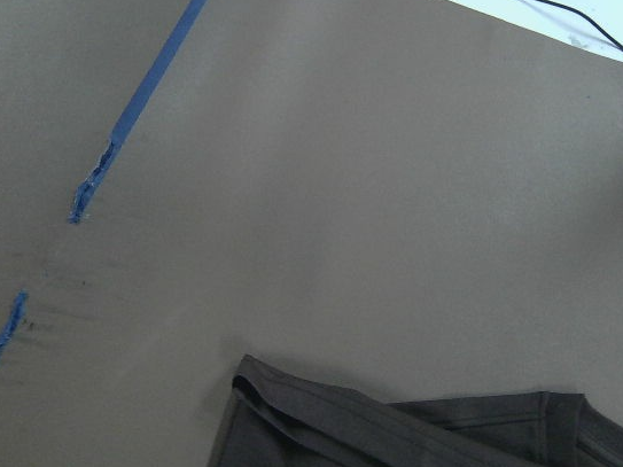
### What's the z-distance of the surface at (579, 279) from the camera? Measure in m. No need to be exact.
0.33 m

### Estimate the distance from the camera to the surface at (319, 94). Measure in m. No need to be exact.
0.35 m

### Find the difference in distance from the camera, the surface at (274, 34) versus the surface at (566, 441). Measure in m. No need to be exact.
0.07 m

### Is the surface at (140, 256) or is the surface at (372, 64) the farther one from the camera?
the surface at (372, 64)

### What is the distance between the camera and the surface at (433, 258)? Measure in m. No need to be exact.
0.32 m

